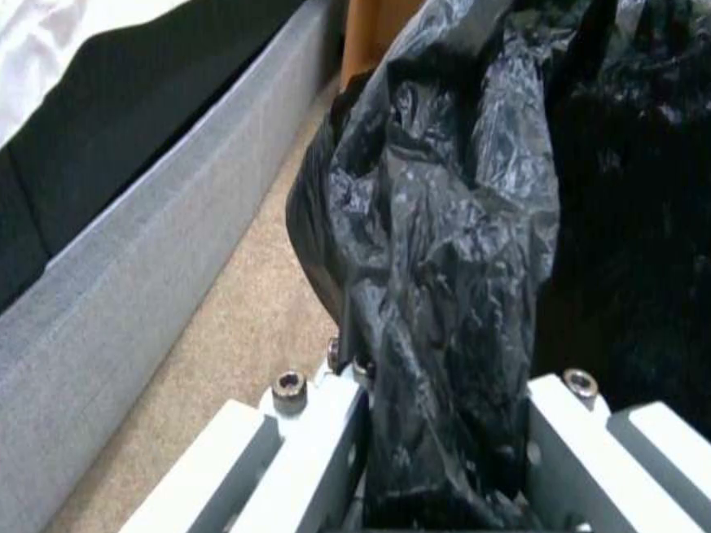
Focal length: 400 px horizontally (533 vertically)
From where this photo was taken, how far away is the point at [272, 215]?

Roughly 76 centimeters.

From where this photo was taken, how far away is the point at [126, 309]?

Roughly 44 centimeters.

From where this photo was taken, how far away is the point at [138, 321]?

Roughly 46 centimeters.

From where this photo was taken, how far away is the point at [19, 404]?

Roughly 34 centimeters.

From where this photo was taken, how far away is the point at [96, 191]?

Roughly 41 centimeters.

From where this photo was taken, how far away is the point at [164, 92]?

Roughly 48 centimeters.

